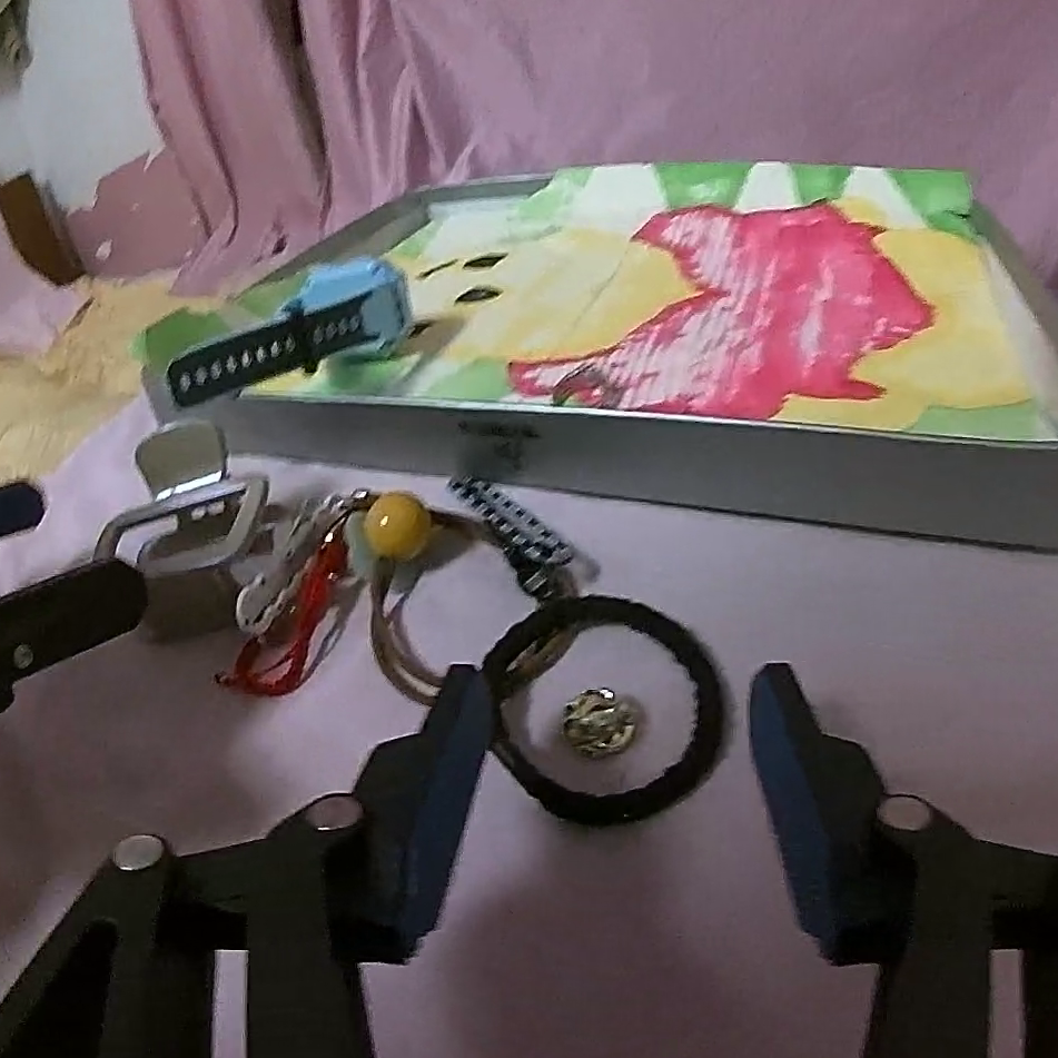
Is a small rightward camera yaw a good way to centre the grey metal tray located at <1005, 493>?
Answer:
Yes
If the goal is to get the grey metal tray located at <1005, 493> farther from the photo's vertical midline, should I tap its left or right side?
Answer:
Left
